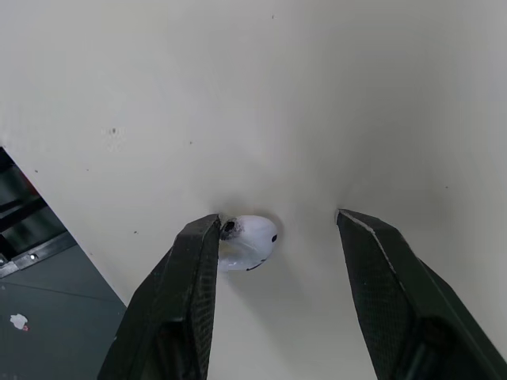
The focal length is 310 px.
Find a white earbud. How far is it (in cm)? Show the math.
Pixel: (249, 237)
Edges: (247, 215), (247, 270)
Size in pixels = 270 - 215 = 55 px
Physical size ≈ 1.9 cm
Distance = focal length × physical size / size in pixels = 310 × 1.9 / 55 = 10.7 cm
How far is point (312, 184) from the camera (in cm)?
10.1
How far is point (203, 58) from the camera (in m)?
0.092
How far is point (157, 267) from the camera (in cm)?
7.2
